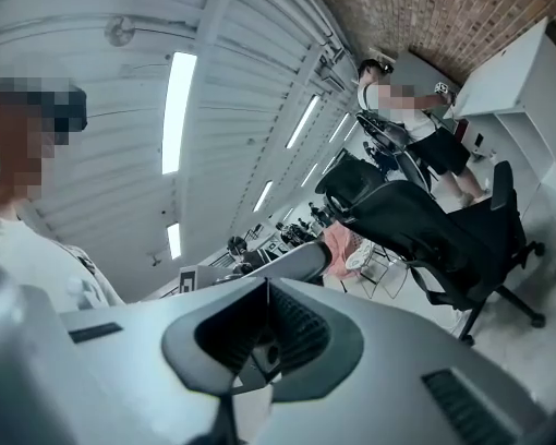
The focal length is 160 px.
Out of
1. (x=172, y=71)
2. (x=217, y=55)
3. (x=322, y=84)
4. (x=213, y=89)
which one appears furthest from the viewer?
(x=322, y=84)

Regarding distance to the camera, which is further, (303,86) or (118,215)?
(303,86)

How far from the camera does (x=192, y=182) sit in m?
2.297

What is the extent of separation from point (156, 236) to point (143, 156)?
1.501 metres

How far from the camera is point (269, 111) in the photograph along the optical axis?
233.9 cm

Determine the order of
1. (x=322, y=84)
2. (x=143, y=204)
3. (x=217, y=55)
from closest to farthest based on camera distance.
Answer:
(x=217, y=55) → (x=143, y=204) → (x=322, y=84)

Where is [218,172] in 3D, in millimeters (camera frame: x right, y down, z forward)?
(-988, -810, 2552)

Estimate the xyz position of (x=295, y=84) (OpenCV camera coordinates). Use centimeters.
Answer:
(31.9, -225.1, 216.1)

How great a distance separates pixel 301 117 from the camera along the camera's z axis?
9.117ft

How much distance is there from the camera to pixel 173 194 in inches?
86.44

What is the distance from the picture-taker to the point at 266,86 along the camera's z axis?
6.327ft

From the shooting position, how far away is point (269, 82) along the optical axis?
189.8cm

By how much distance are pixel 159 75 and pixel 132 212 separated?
5.764 ft

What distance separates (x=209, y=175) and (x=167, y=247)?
168.2 cm

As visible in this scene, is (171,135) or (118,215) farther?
(118,215)

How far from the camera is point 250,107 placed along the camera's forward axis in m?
2.041

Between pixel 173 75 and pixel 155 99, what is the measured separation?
41.3 centimetres

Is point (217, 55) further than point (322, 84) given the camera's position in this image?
No

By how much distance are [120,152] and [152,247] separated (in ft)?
6.087

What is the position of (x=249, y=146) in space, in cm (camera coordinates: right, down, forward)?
(-49.7, -129.9, 262.2)

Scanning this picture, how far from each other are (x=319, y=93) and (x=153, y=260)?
4617mm

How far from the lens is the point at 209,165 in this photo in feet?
7.560

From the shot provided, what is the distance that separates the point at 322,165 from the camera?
416.3 centimetres
